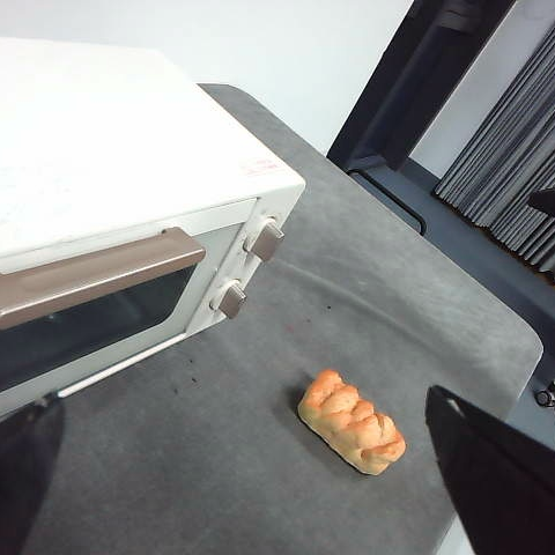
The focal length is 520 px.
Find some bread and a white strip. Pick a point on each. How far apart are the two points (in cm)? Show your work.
Bread: at (362, 434), depth ≈ 48.1 cm
White strip: at (175, 340), depth ≈ 48.2 cm
Difference across the image ≈ 19.1 cm
Depth difference = 48.2 - 48.1 = 0.1 cm
Total distance = √(difference across the image² + depth difference²) = √(19.1² + 0.1²) = 19.1 cm
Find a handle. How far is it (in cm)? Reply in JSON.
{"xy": [10, 300], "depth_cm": 23.7}
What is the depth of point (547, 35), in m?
2.74
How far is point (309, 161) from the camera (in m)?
1.01
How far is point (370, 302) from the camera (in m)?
0.74
